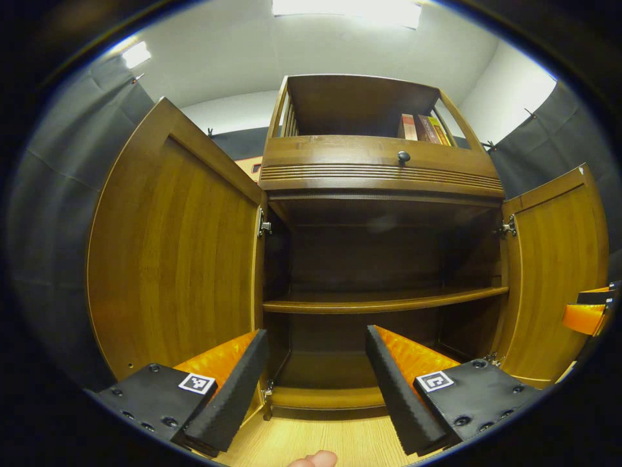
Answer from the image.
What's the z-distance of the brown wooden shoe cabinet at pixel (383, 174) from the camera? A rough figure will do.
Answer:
Close to 14 in.
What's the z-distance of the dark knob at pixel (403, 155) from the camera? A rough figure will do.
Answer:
Close to 14 in.
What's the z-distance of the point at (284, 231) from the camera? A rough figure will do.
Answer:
Close to 22 in.
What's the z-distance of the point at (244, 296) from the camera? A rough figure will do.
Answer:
Close to 11 in.
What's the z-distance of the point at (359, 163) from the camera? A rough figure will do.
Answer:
Close to 14 in.
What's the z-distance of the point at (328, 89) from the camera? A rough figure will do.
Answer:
Close to 23 in.
